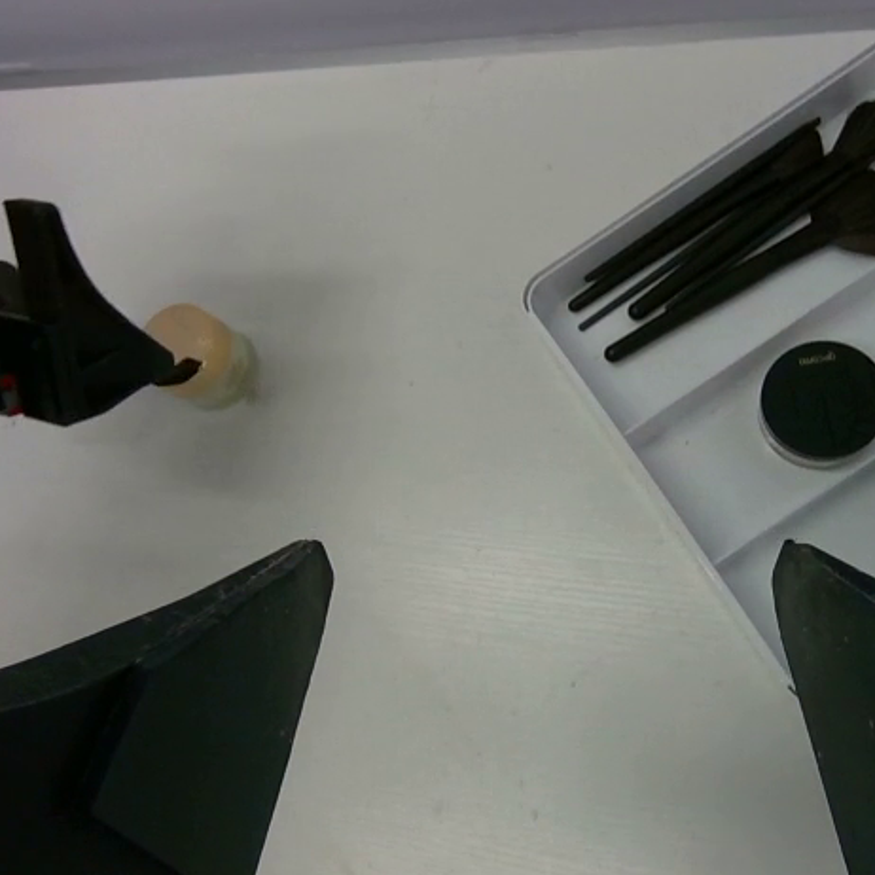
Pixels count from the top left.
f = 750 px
> Sharing only one half of the picture, left or right, which half would mostly leave out the white tray at x=705, y=514? Answer in JSON.
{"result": "left"}
> If the black round pot at x=822, y=402 were nudged away from the picture's centre line, which way would it travel, right or left? Answer in JSON.
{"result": "right"}
